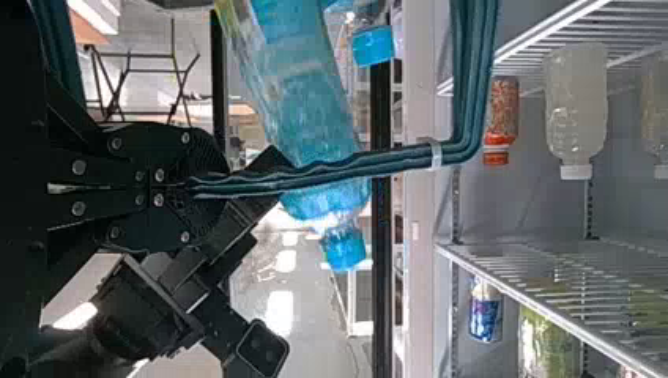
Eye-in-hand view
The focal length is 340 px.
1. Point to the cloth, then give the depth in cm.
No cloth visible
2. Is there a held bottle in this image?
Yes
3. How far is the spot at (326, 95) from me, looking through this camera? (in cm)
About 18.3 cm
